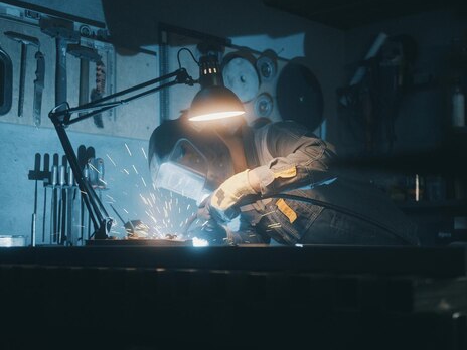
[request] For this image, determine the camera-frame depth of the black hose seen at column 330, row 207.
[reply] 357.0 centimetres.
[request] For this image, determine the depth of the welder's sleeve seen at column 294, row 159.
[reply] 343.9 centimetres.
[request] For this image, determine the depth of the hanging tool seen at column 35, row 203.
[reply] 350.5 centimetres.
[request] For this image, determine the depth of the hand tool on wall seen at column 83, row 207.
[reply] 350.0 centimetres.
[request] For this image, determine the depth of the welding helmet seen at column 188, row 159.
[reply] 342.0 centimetres.
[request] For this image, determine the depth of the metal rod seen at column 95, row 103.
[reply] 299.2 centimetres.
